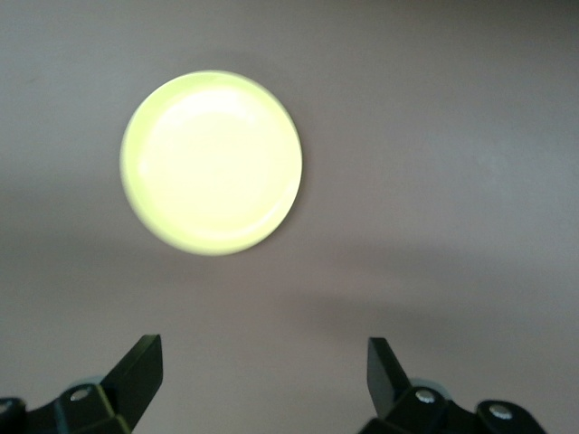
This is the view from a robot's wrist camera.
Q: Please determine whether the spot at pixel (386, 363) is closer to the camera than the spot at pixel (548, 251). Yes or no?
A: Yes
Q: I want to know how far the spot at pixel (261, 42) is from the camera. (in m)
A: About 0.360 meters
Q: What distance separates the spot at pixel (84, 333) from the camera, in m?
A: About 0.401 meters
